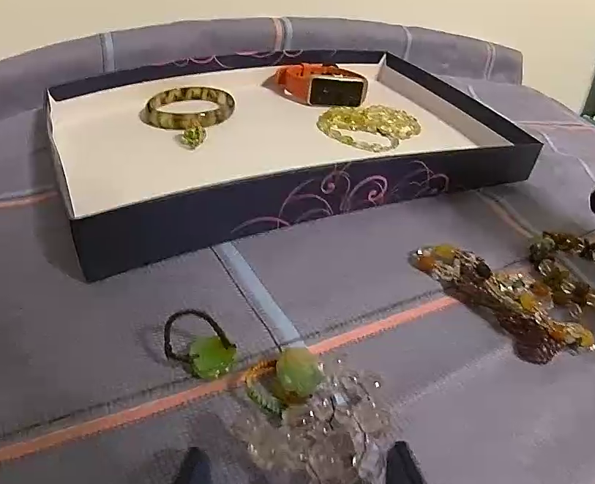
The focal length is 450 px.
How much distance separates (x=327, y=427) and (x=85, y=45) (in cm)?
37.2

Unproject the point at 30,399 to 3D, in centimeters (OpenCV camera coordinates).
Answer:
(-9.1, 4.8, 12.5)

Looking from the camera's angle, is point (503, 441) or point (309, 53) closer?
point (503, 441)

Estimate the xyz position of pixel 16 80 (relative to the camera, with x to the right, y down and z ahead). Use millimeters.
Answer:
(-231, -152, 311)

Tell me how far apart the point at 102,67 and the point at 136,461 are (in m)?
0.346

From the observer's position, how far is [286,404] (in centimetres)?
13.5

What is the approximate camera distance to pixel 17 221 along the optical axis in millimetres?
198

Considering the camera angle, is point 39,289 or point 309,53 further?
point 309,53

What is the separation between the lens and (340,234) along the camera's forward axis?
21.3cm

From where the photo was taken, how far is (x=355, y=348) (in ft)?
0.525

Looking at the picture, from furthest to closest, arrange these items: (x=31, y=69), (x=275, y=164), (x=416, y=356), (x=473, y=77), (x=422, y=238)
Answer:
(x=473, y=77) → (x=31, y=69) → (x=275, y=164) → (x=422, y=238) → (x=416, y=356)

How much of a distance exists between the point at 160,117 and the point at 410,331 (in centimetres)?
20.7

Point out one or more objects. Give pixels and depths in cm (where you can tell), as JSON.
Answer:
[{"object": "orange cord", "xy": [259, 372]}, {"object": "brown bracelet", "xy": [582, 272]}, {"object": "clear bead bracelet", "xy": [330, 455]}, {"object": "striped bangle", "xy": [189, 106]}, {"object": "dark tray", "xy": [293, 205], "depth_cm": 20.5}, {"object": "orange watch", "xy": [326, 84], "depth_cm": 32.6}]

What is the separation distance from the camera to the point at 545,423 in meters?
0.141

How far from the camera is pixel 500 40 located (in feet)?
1.958

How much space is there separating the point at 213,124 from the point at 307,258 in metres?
0.140

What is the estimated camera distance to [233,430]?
12.8cm

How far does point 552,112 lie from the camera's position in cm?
47.1
